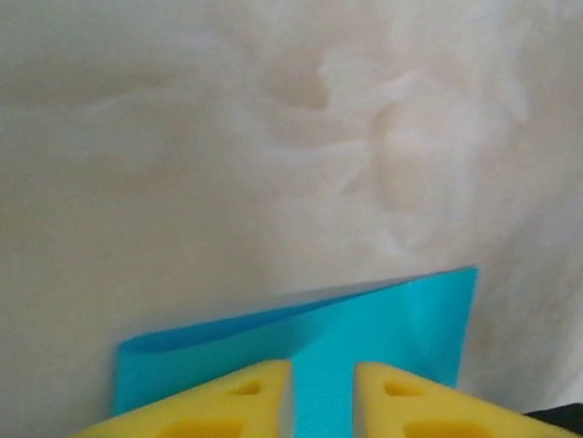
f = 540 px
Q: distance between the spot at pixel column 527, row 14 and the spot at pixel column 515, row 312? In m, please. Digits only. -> 0.089
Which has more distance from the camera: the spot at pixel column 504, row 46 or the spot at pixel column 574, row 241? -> spot at pixel column 574, row 241
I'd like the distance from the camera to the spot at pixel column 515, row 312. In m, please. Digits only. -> 0.163
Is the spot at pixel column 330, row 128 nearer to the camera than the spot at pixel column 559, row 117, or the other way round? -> spot at pixel column 330, row 128
